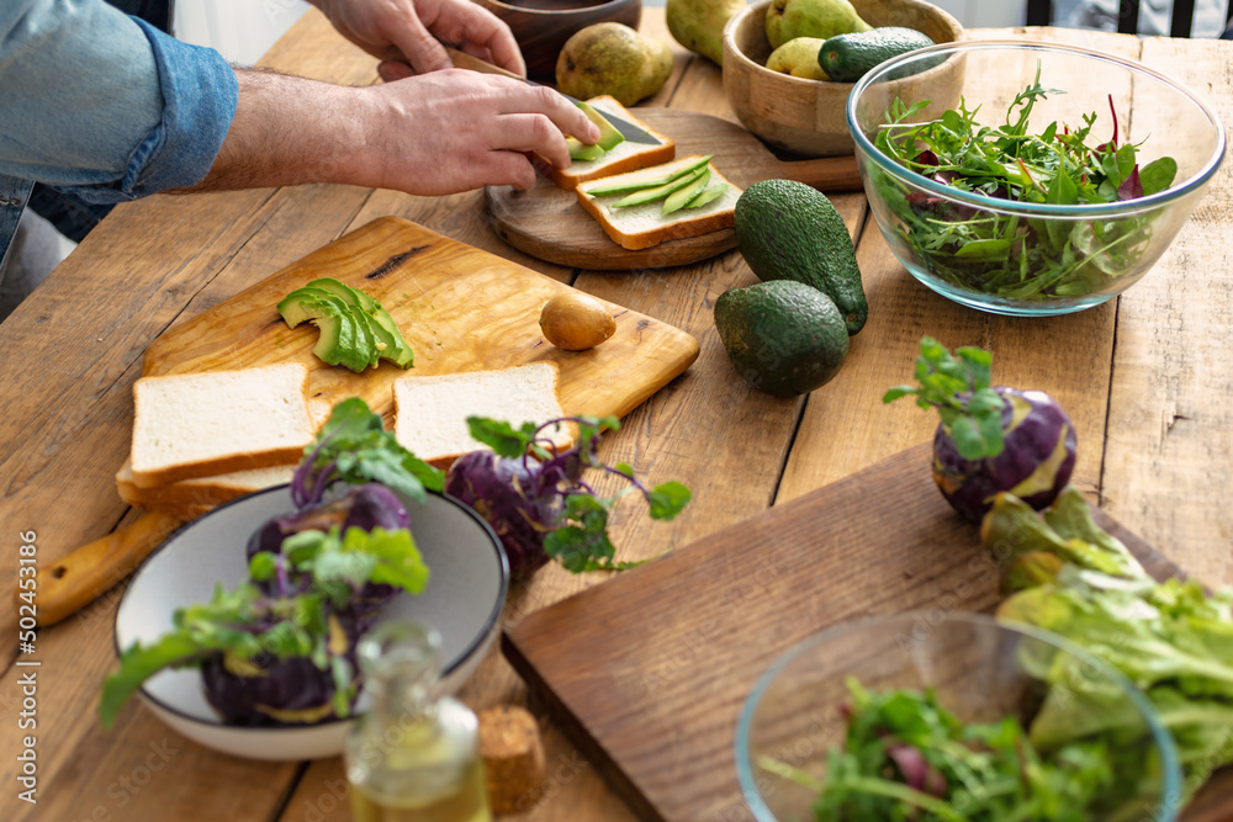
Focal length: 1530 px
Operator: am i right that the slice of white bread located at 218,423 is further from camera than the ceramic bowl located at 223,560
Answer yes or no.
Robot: Yes
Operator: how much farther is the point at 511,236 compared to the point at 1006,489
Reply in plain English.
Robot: The point at 511,236 is farther from the camera than the point at 1006,489 by 35.1cm.
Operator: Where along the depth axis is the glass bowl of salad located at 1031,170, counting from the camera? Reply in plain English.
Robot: Relative to the camera, the glass bowl of salad located at 1031,170 sits at a depth of 99.0cm.
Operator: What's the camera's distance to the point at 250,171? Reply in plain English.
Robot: The point at 250,171 sits 109.1cm from the camera.
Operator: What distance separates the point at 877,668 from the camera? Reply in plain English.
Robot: In camera coordinates, the point at 877,668 has a depth of 69.8cm.
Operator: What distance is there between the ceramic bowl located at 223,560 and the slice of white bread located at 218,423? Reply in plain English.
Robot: A string stretched from the ceramic bowl located at 223,560 to the slice of white bread located at 218,423 would measure 15.8cm.
